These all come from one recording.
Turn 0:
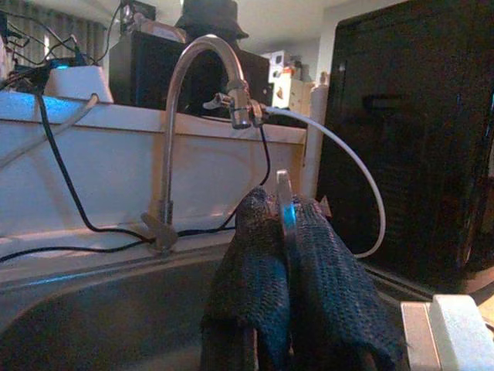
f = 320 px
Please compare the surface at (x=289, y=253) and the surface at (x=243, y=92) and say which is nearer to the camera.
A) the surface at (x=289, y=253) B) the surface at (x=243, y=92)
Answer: A
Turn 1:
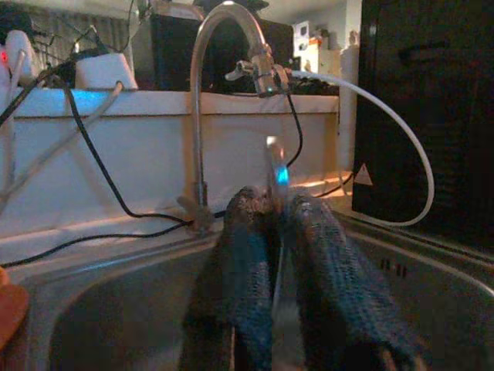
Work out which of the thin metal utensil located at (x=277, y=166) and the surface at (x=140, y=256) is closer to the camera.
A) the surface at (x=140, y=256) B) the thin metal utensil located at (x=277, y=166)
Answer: B
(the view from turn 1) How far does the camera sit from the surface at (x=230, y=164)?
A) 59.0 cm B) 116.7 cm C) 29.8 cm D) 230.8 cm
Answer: A
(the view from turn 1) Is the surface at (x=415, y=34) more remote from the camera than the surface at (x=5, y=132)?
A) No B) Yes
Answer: B
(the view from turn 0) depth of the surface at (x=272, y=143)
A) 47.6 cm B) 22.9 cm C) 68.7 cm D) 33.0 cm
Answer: C
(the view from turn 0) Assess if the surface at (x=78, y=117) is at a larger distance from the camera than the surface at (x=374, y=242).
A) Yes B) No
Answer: B
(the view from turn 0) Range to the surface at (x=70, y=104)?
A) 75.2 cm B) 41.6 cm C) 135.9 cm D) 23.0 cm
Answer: B
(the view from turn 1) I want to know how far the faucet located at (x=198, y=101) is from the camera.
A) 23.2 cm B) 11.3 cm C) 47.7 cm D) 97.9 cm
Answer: C
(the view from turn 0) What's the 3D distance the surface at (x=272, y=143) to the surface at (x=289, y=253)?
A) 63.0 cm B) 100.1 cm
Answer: A
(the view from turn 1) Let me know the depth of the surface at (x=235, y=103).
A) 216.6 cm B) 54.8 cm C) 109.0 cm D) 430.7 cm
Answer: B
